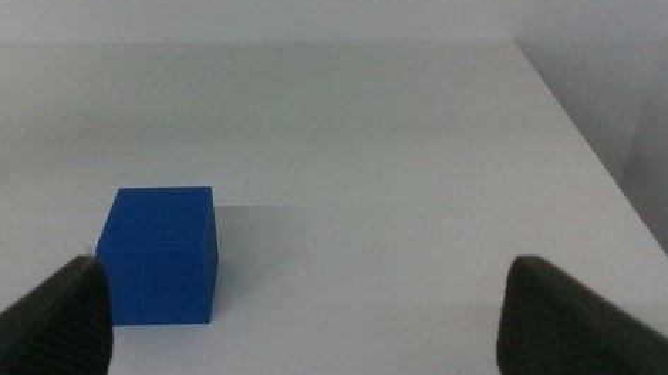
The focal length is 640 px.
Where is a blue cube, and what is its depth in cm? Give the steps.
Pixel: (155, 252)
Edge pixels: (157, 188), (157, 323)
Size in the image = 323 - 188 = 135 px
Actual size ≈ 6.6 cm
Distance = focal length × actual size / size in the image = 640 × 6.6 / 135 = 31.3 cm
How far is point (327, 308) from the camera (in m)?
0.32
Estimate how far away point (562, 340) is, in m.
0.10
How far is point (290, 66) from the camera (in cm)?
57.9
